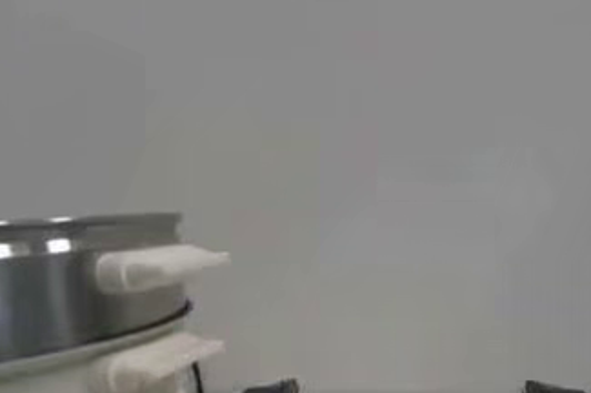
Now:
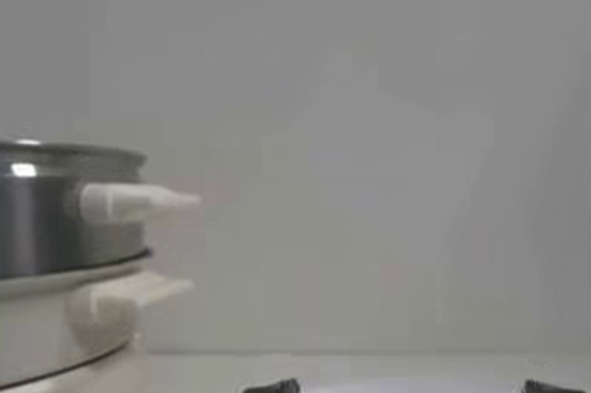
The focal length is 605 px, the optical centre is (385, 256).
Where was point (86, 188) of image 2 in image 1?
[101, 259]
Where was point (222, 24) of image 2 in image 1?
[279, 63]
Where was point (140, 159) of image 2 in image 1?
[176, 217]
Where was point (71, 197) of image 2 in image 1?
[88, 269]
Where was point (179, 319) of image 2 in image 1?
[250, 359]
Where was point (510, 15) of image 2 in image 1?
[578, 23]
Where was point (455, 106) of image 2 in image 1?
[522, 127]
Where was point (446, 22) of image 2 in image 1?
[508, 38]
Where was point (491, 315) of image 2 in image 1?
[574, 353]
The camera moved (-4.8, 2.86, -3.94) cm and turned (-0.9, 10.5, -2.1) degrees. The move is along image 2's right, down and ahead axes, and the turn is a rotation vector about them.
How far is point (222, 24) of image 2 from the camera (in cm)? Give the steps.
In image 1: (279, 63)
Lens distortion: small
Corrected for the turn = (279, 63) rotated by (0.9, -10.5, 2.1) degrees = (167, 36)
Shift in x = 167 − 222 = -55 px
Pixels from centre = 167 − 385 = -218 px
Depth = (focal length × move right − pixels from centre × move ahead) ÷ shift = (605 × (-4.8) − (-218) × (-3.94)) ÷ (-55) = (-2904 − 858.92) ÷ (-55) = -3762.92 ÷ (-55) = 68.4 cm
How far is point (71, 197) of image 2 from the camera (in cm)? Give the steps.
In image 1: (88, 269)
Lens distortion: small
Corrected for the turn = (88, 269) rotated by (0.9, -10.5, 2.1) degrees = (-65, 246)
Shift in x = -65 − 71 = -136 px
Pixels from centre = -65 − 385 = -450 px
Depth = (focal length × move right − pixels from centre × move ahead) ÷ shift = (605 × (-4.8) − (-450) × (-3.94)) ÷ (-136) = (-2904 − 1773) ÷ (-136) = -4677 ÷ (-136) = 34.4 cm
